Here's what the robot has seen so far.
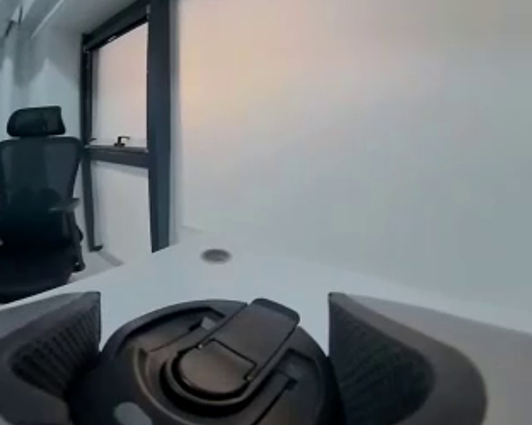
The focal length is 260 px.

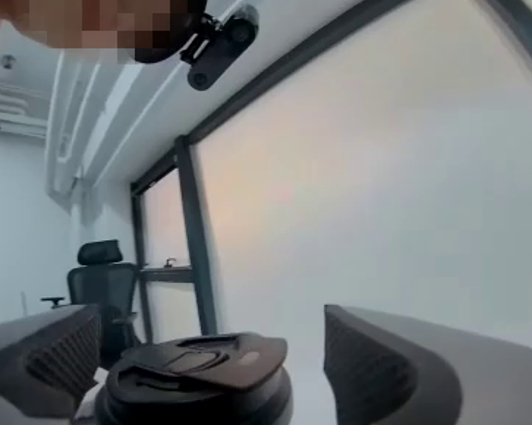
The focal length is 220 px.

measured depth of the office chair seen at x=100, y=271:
1.24 metres.
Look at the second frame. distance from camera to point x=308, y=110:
0.94 metres.
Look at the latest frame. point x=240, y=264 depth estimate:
1.18 metres.
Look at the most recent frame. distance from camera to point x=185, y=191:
1.37 metres.
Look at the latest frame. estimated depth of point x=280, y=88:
1.02 metres.
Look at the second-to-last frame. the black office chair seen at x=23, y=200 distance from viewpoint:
1.04 metres.
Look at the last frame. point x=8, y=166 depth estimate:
1.50 metres.
